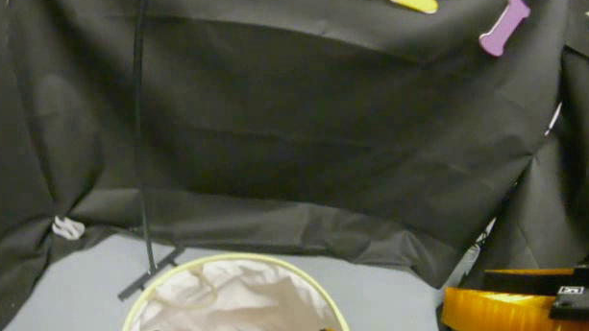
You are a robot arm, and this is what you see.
Prompt: Depth of the surface at (239,198) from the viewer?
Response: 0.969 m.

Prompt: Find the depth of the surface at (88,251).
Response: 0.922 m.

Prompt: Of the surface at (439,254) and the surface at (88,261), which lies nearer to the camera?
Response: The surface at (88,261).

Prompt: Determine whether the surface at (112,82) or the surface at (174,177) is closer to the camera.
Response: The surface at (112,82).

Prompt: I'd like to know the distance between the surface at (88,251) and the surface at (239,198).
Response: 0.639 m.

Prompt: How far apart are the surface at (174,177) and the surface at (88,261) in real space, point to point?
Response: 0.514 m.

Prompt: Work out how far the surface at (158,249) is from the camera's viewpoint.
Response: 0.992 m.

Prompt: In three-dimensional space, how far apart are the surface at (439,254) and the surface at (158,249)?
Response: 1.085 m.

